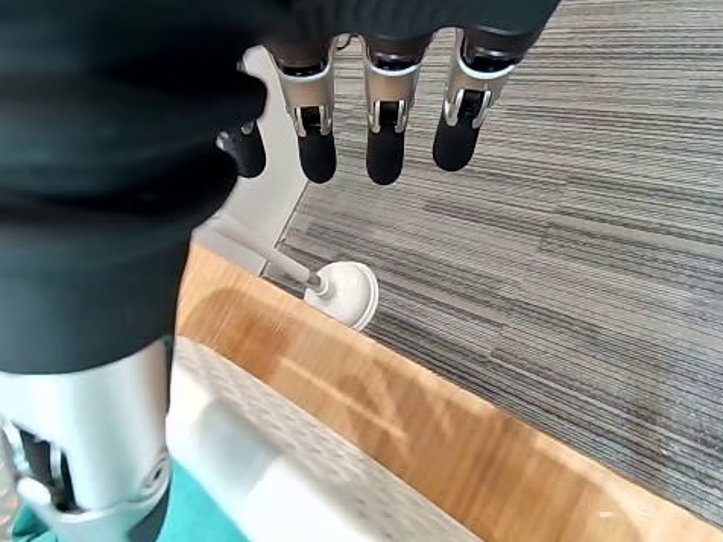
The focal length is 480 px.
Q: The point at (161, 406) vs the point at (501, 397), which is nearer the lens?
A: the point at (161, 406)
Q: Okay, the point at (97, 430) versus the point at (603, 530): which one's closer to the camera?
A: the point at (97, 430)
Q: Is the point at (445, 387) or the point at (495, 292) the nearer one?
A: the point at (445, 387)
